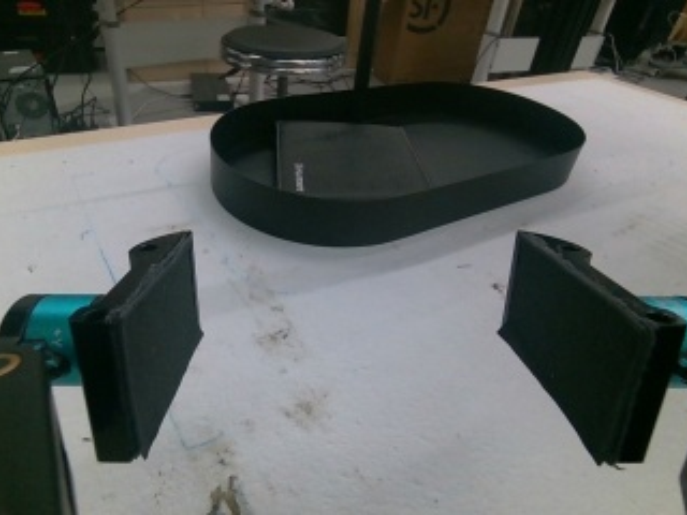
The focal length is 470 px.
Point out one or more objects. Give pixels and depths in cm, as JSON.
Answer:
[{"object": "flat dark rectangular card", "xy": [344, 162], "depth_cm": 31.1}, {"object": "black oval tray", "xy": [393, 219], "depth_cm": 26.1}]

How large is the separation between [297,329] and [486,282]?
10.7 cm

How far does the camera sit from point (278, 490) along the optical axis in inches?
5.85

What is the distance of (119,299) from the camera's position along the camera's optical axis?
0.074 metres

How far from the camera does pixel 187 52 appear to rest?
67.97 inches

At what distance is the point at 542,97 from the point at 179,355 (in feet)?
1.810

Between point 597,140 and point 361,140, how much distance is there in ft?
0.818

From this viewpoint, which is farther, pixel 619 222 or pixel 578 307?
pixel 619 222

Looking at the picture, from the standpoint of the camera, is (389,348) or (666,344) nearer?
(666,344)

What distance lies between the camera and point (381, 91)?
39.6 cm

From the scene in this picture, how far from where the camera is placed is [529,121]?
1.363 feet

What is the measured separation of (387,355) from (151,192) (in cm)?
18.0

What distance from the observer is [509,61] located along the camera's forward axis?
7.293ft

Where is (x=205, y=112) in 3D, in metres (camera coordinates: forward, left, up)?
(2.085, 0.634, 0.662)

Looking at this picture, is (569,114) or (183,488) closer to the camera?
(183,488)

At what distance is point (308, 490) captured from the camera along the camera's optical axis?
150 mm

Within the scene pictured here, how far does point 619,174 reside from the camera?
0.388 meters

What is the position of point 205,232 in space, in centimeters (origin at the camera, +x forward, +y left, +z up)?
(25.5, 7.7, 1.4)
